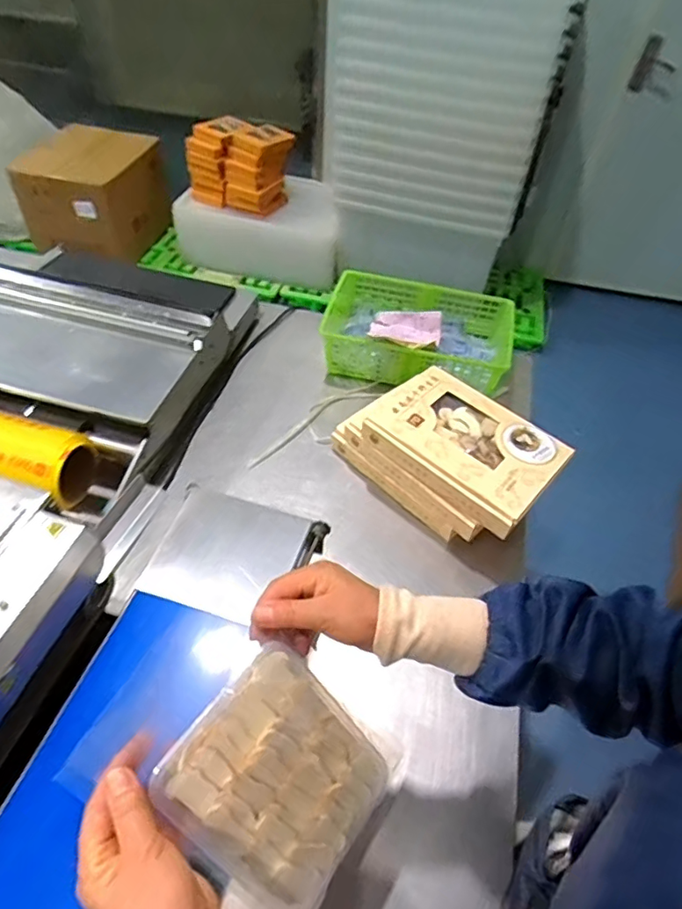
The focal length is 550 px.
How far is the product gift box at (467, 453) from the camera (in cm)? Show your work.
Endpoints: (377, 398), (524, 516)
True size: about 27.6 cm
Apparent size = sqrt((524 - 377)^2 + (516 - 398)^2) = 189 px
Depth = focal length * true size / apparent size = 550 * 27.6 / 189 = 80.3 cm
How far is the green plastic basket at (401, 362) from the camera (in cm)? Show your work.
Endpoints: (321, 321), (513, 355)
True size: about 37.9 cm
Apparent size = sqrt((513 - 321)^2 + (355 - 321)^2) = 195 px
Depth = focal length * true size / apparent size = 550 * 37.9 / 195 = 106.9 cm
